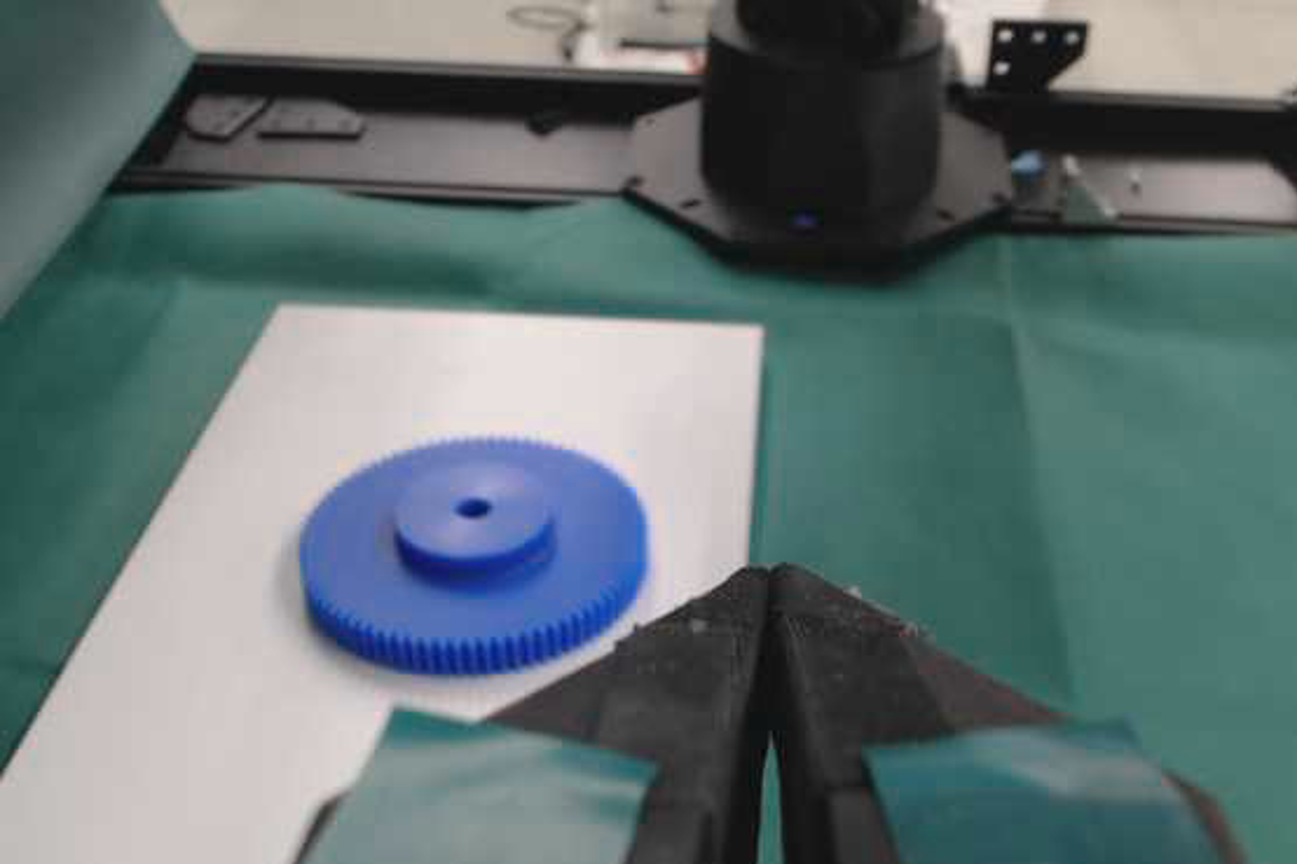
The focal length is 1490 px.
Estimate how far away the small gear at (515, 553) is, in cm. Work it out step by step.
Physical size ≈ 11.5 cm
Endpoints: (300, 566), (644, 546)
Size in pixels = √((644 − 300)² + (566 − 546)²) = 345 px
Distance from the camera = focal length × physical size ÷ size in pixels = 1490 × 11.5 ÷ 345 = 49.7 cm
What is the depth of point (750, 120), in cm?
71.6
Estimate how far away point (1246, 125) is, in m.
0.855
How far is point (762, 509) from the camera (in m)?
0.552
